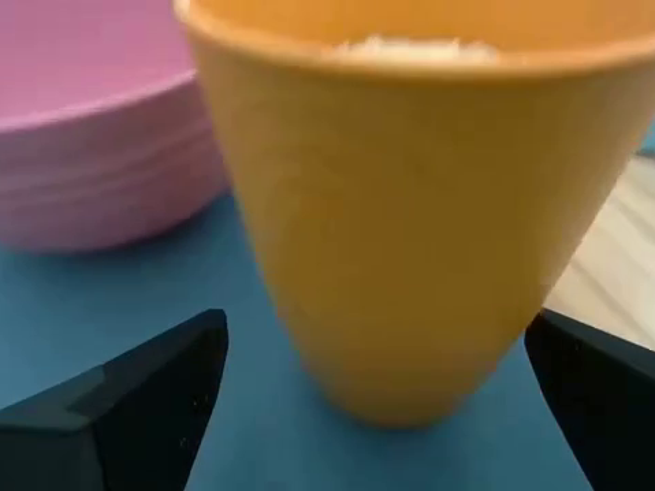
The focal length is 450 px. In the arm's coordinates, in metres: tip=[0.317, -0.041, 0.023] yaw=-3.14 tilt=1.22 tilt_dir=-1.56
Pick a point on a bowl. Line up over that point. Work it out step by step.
Bowl: pixel (64, 163)
Going straight down, the gripper lands at: (378, 413)
Offset right in the picture ≈ -0.080 m
Offset up in the picture ≈ 0.028 m
Picture right, in the arm's axes = (cos(yaw), sin(yaw)) = (cos(-3.14), sin(-3.14)) = (-1.000, -0.002)
Picture up, in the arm's axes = (-sin(yaw), cos(yaw)) = (0.002, -1.000)
Move = offset right × picture right + offset up × picture up = -0.080 × (-1.000, -0.002) + 0.028 × (0.002, -1.000) = (0.080, -0.028) m
New position = tip + move = (0.317, -0.041) + (0.080, -0.028) = (0.397, -0.069) m
Distance to move = √(0.080² + (-0.028)²) = 0.085 m
Lined up to begin with (within 0.02 m)? 0.085 ≥ 0.02, so no
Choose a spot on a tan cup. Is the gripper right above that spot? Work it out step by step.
Tan cup: pixel (423, 171)
Going straight down, the gripper lands at: (378, 413)
Offset right in the picture ≈ 0.000 m
Offset up in the picture ≈ -0.026 m (measured in the arm's xy plane; from this camera angle, the point appears above the landing spot)
Picture right, in the arm's axes = (cos(yaw), sin(yaw)) = (cos(-3.14), sin(-3.14)) = (-1.000, -0.002)
Picture up, in the arm's axes = (-sin(yaw), cos(yaw)) = (0.002, -1.000)
Move = offset right × picture right + offset up × picture up = 0.000 × (-1.000, -0.002) + (-0.026) × (0.002, -1.000) = (0.000, 0.026) m
New position = tip + move = (0.317, -0.041) + (0.000, 0.026) = (0.317, -0.015) m
Distance to move = √(0.000² + 0.026²) = 0.026 m
Lined up (within 0.02 m)? 0.026 ≥ 0.02, so no
